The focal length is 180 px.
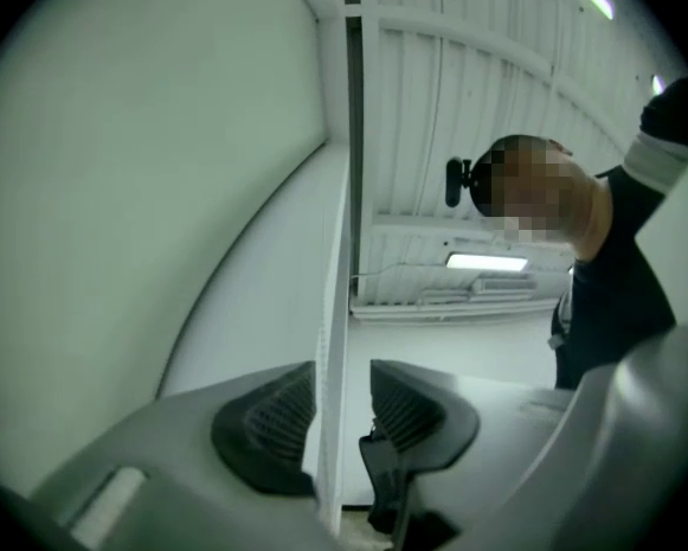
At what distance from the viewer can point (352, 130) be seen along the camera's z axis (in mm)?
1045

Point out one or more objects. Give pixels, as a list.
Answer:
- chain (325, 344)

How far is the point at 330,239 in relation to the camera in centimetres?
29.0

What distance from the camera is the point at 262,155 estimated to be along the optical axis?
28.5cm

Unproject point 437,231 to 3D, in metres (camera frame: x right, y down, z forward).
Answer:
(0.885, -0.413, 1.562)

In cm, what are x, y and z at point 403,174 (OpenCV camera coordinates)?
(49.8, -83.7, 133.7)

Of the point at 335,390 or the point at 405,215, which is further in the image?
the point at 405,215

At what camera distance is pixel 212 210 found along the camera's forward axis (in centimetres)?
18.6

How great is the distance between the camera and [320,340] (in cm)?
18.1

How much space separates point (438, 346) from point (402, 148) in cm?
246.7

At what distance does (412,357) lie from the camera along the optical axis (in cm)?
223.7

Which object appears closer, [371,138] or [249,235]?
[249,235]

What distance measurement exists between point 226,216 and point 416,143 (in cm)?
149.7

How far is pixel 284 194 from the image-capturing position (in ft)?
1.285

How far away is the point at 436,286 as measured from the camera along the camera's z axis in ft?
7.764

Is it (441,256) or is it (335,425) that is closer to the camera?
(335,425)

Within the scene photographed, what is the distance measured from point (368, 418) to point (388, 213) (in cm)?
226.2

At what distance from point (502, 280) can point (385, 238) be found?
1857 millimetres
